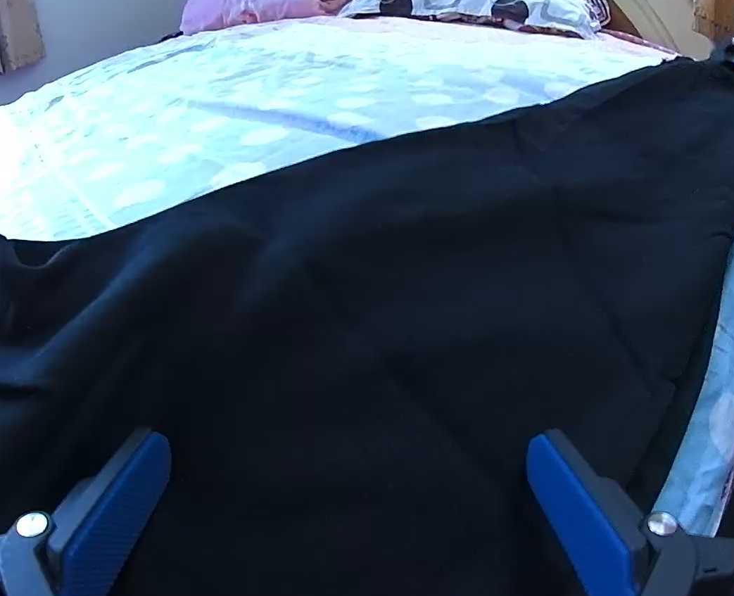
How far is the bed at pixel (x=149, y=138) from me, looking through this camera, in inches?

It's about 11.5 inches away.

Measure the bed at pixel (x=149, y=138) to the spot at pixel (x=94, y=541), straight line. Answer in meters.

Straight line: 0.312 meters.

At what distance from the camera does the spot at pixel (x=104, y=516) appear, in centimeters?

It's 6.5 centimeters away.

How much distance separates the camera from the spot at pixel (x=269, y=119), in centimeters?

Somewhere near 28.6 centimeters.

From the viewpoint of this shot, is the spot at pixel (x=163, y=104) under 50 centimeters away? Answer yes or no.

Yes

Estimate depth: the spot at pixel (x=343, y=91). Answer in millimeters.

Close to 339 millimeters.

